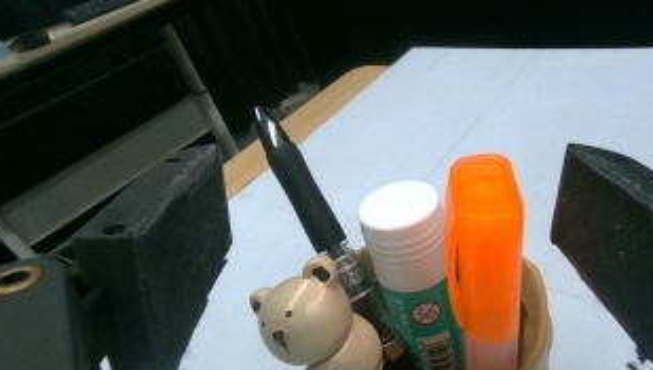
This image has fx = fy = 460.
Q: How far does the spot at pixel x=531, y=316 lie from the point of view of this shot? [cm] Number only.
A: 13.4
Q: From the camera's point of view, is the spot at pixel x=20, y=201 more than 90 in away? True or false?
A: false
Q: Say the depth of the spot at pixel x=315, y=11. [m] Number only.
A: 1.360
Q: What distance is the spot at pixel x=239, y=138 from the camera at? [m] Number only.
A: 2.230
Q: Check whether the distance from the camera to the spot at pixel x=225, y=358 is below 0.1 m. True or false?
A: false
